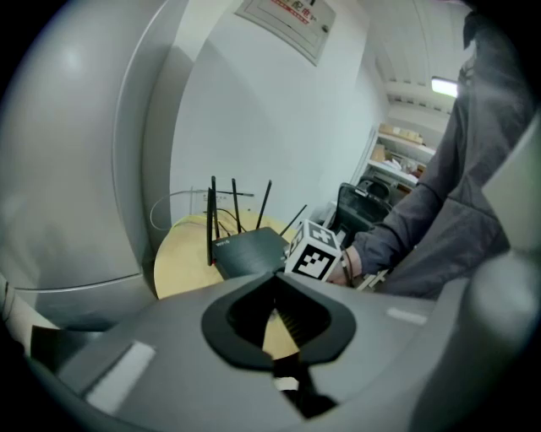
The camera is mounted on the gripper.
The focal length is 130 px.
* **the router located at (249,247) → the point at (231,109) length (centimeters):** 51.2
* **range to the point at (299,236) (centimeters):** 20.5
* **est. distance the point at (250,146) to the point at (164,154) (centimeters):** 42.3
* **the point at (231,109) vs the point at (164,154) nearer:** point at (231,109)
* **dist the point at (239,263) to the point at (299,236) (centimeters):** 18.3
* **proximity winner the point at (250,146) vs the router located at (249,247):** router located at (249,247)
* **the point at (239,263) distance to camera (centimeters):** 30.3
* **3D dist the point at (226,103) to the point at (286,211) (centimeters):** 68.7
